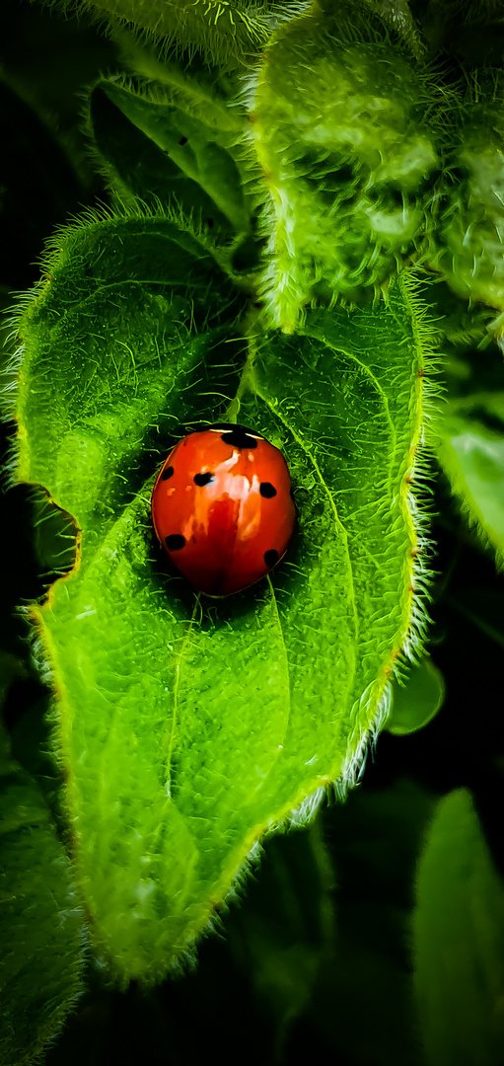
width (the green leaf at (178, 654)) (mm)	13
the green leaf at (178, 654) measured length (mm)	26
